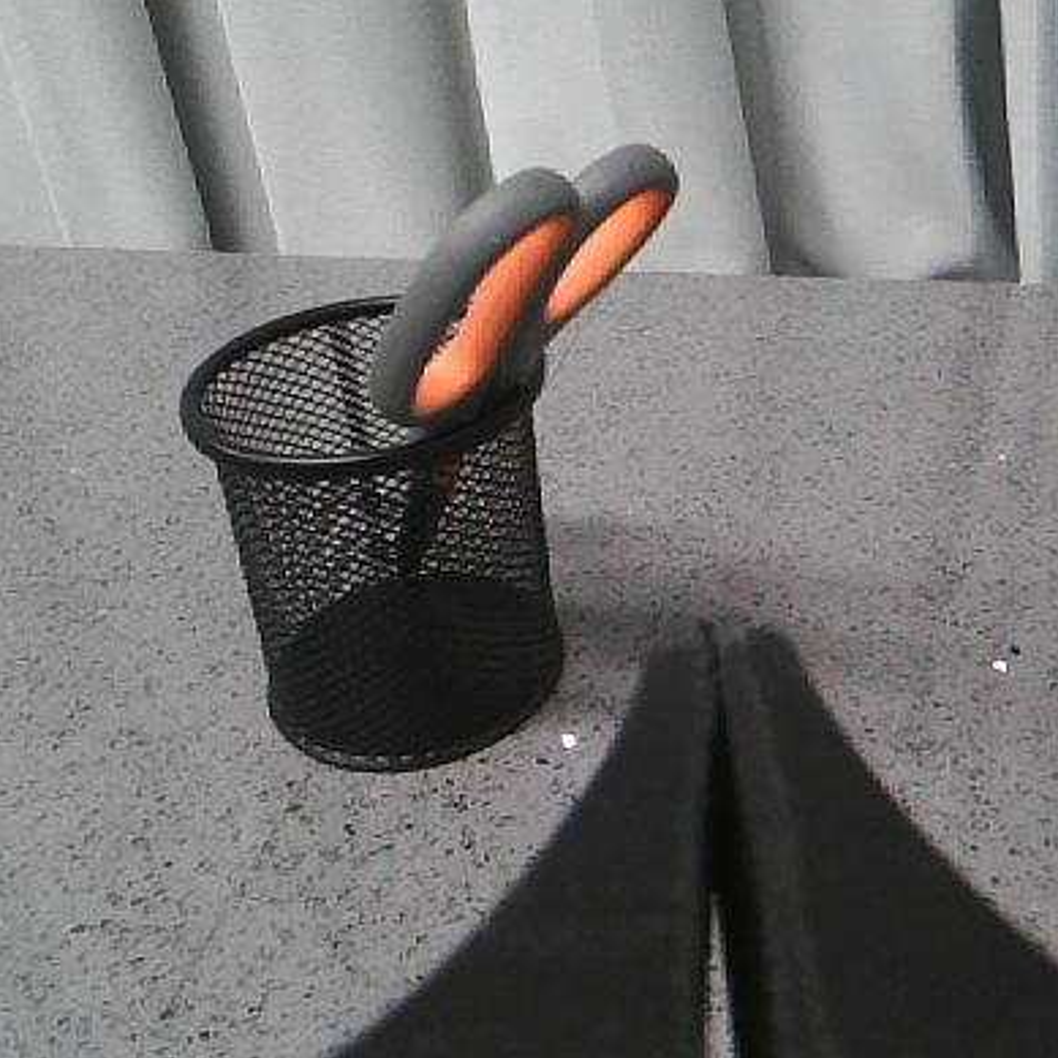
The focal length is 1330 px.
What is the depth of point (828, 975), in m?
0.066
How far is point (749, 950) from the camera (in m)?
0.080
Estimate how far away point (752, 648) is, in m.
0.110
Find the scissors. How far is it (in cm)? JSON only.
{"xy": [534, 251], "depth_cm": 25.3}
